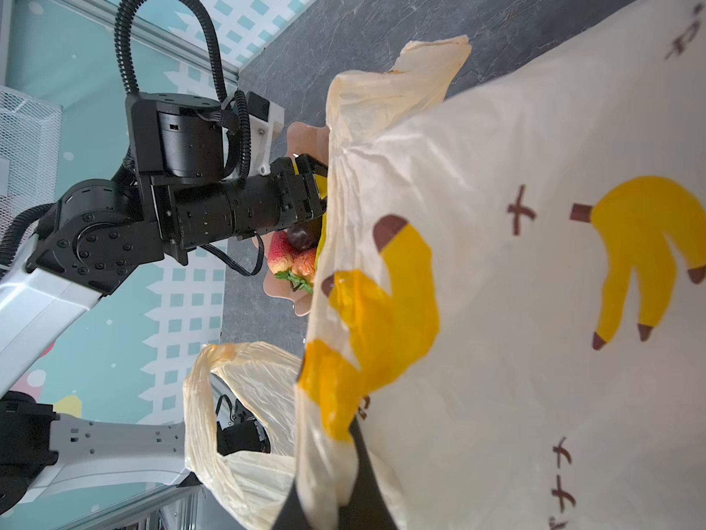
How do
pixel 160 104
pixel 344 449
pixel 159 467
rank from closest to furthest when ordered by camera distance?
1. pixel 344 449
2. pixel 160 104
3. pixel 159 467

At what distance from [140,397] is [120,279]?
1.975ft

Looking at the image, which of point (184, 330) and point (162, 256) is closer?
point (162, 256)

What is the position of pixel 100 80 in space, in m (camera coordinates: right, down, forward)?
(-0.540, -0.369, 0.588)

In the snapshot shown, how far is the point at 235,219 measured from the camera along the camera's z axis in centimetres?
28.3

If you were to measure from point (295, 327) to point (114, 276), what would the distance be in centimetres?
30.3

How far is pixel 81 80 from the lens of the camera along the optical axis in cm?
56.7

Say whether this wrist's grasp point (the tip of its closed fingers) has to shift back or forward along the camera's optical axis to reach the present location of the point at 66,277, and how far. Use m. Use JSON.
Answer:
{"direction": "forward", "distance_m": 0.128}

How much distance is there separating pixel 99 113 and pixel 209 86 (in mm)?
264

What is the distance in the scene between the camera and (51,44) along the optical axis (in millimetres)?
531

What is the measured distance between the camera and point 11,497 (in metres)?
0.274

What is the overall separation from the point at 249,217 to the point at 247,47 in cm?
60.9

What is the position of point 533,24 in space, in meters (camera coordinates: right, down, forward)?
(0.165, -0.206, 0.274)

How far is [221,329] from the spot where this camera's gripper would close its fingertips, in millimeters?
730

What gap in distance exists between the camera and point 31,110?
1.510ft

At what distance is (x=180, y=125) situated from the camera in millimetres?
222

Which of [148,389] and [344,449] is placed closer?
[344,449]

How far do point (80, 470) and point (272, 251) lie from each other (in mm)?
313

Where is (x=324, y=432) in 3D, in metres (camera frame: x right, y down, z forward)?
(-0.008, 0.040, 0.078)

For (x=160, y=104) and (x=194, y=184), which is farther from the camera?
(x=194, y=184)

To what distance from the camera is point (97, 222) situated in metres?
0.218

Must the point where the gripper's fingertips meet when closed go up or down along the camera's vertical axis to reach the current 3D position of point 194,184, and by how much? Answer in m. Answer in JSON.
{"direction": "up", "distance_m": 0.114}

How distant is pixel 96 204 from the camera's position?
221 millimetres

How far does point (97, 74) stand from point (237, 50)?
30.4 centimetres

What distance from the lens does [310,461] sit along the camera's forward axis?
2.73 inches

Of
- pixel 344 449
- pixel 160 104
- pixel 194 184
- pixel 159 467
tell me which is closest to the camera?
pixel 344 449

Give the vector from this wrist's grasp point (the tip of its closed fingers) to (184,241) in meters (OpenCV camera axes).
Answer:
(-0.145, -0.067, 0.161)
